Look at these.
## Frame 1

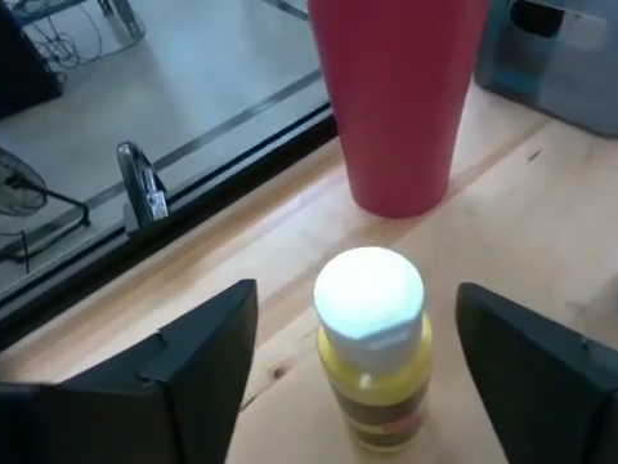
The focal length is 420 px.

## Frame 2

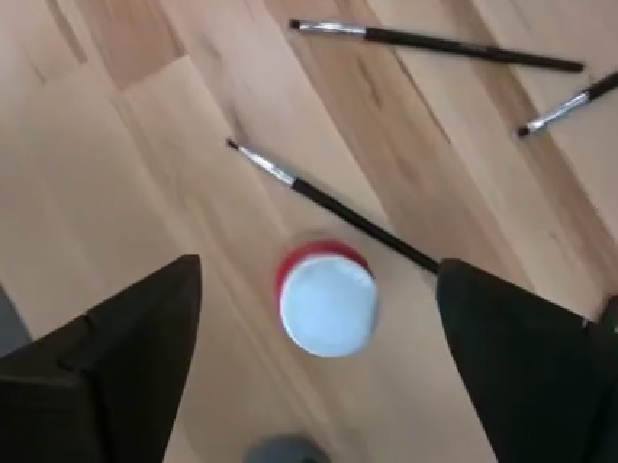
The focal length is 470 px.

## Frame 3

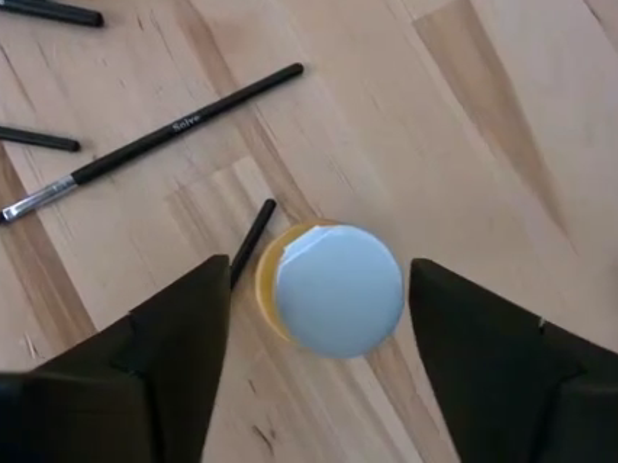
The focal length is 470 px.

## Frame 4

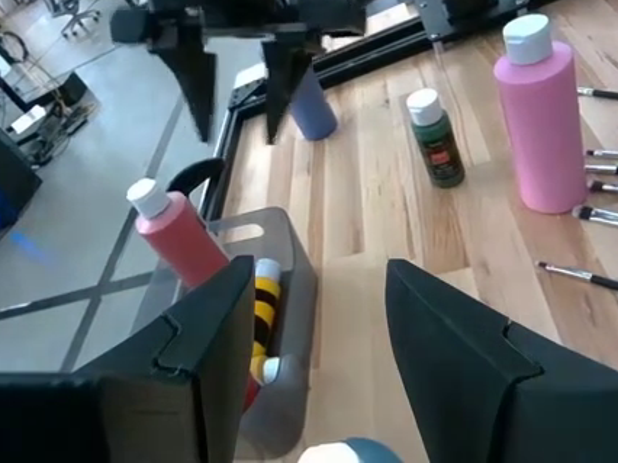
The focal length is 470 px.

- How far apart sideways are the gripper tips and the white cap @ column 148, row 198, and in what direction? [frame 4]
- Left 0.100 m
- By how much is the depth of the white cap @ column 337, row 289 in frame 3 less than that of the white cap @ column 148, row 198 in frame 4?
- 0.221 m
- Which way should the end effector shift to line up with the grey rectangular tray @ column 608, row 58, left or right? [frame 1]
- Right
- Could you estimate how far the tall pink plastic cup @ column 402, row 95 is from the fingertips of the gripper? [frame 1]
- 0.105 m
